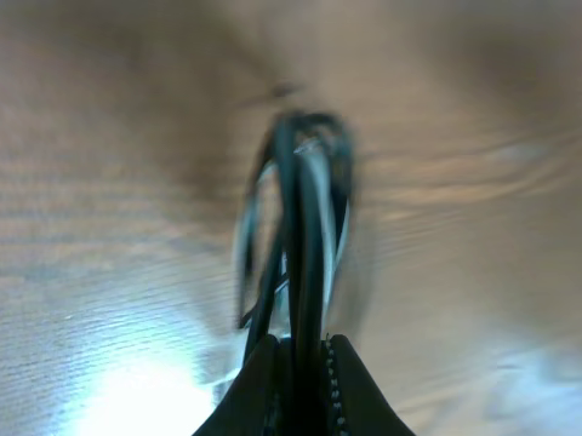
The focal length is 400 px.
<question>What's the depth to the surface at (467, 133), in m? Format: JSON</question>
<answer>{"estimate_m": 0.361}</answer>
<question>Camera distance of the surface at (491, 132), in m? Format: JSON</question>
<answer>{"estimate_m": 0.373}</answer>
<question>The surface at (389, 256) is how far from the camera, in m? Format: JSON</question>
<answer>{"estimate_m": 0.330}</answer>
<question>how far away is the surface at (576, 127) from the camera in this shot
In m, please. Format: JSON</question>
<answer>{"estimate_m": 0.428}</answer>
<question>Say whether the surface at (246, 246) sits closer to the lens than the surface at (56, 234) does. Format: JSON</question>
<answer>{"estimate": false}</answer>
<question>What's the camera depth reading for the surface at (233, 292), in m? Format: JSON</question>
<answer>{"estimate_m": 0.277}</answer>
